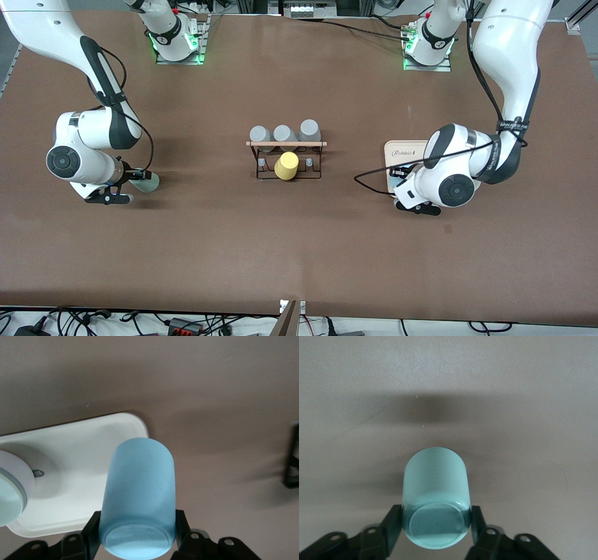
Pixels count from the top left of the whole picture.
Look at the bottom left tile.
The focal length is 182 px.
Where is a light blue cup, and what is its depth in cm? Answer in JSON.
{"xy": [138, 494], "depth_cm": 13.6}
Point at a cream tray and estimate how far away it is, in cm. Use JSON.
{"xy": [79, 467], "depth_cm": 30.8}
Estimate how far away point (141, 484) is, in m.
0.143
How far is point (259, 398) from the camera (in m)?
0.266
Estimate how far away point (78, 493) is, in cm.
33.6
